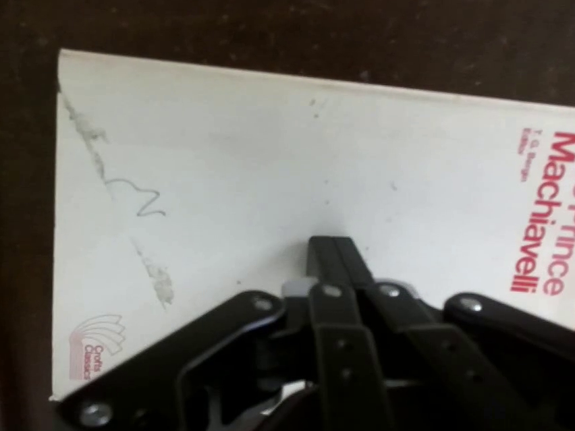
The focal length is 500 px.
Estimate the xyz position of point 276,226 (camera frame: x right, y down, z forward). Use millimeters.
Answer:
(-4, 4, 175)

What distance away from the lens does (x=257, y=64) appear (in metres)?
0.160

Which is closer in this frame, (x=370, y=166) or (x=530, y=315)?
(x=530, y=315)

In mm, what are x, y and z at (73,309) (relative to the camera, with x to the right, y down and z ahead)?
(-78, 35, 175)

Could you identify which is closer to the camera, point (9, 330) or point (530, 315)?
point (530, 315)

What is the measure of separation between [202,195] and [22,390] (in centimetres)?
10.4

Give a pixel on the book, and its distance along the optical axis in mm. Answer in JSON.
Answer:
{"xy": [304, 189], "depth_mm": 172}

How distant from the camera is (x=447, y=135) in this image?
174 millimetres

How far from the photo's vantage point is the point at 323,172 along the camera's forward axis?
0.172 meters

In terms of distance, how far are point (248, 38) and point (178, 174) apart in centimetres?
5.0

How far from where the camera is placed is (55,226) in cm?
16.5

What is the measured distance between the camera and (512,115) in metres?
0.175

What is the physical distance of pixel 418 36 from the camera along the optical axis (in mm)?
165

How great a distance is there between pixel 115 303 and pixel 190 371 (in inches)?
3.61

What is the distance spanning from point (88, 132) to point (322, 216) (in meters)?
0.085

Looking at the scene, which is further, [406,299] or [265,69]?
[265,69]

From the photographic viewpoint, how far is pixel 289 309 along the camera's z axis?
12.9 centimetres

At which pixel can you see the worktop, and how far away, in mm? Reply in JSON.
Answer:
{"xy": [275, 9], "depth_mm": 156}

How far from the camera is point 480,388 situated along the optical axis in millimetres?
89
